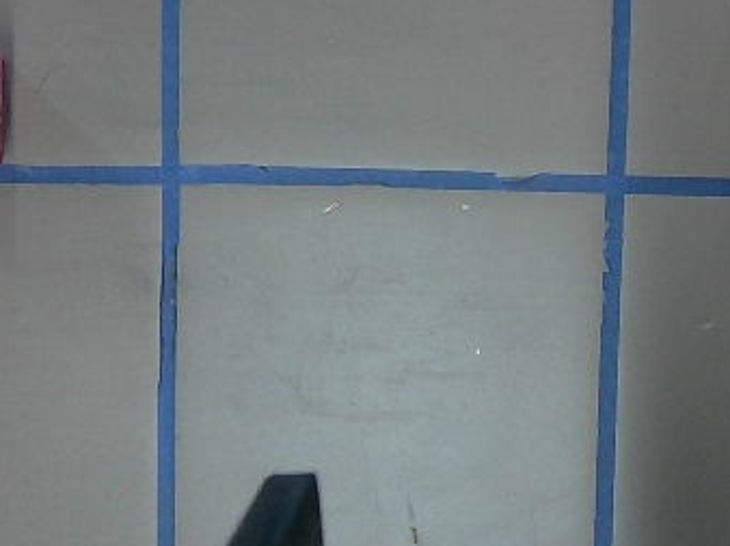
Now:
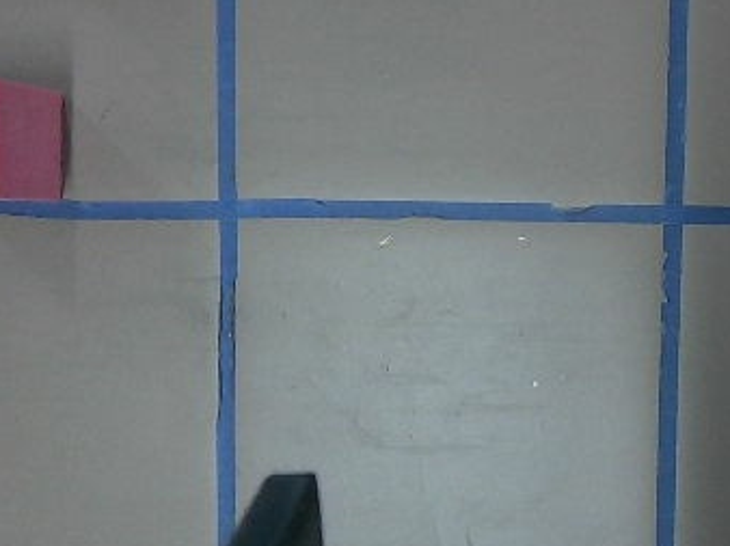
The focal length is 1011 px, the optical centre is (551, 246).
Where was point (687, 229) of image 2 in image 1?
[629, 199]
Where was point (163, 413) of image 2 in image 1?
[102, 380]
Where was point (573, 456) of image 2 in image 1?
[514, 423]
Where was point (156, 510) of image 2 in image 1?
[94, 478]
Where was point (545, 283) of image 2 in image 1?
[488, 252]
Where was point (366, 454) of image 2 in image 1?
[308, 421]
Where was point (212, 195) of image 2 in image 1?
[155, 160]
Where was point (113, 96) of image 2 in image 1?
[55, 59]
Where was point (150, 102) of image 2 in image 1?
[92, 66]
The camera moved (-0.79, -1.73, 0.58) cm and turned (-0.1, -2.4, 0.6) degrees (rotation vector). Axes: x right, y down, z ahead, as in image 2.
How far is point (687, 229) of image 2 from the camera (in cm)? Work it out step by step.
Same point in image 1: (629, 199)
Lens distortion: small
Corrected for the turn = (629, 199) rotated by (0.1, 2.4, -0.6) degrees = (671, 196)
Disparity in y = 196 − 229 = -33 px
Pixels from centre = 196 − 246 = -50 px
Depth = (focal length × move down − pixels from centre × move ahead) / disparity = (1011 × (-1.73) − (-50) × 0.58) / (-33) = (-1749.03 − (-29)) / (-33) = -1720.03 / (-33) = 52.1 cm
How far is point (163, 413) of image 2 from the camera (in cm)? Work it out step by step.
Same point in image 1: (102, 380)
Lens distortion: small
Corrected for the turn = (102, 380) rotated by (0.1, 2.4, -0.6) degrees = (153, 380)
Disparity in y = 380 − 413 = -33 px
Pixels from centre = 380 − 246 = 134 px
Depth = (focal length × move down − pixels from centre × move ahead) / disparity = (1011 × (-1.73) − 134 × 0.58) / (-33) = (-1749.03 − 77.72) / (-33) = -1826.75 / (-33) = 55.4 cm
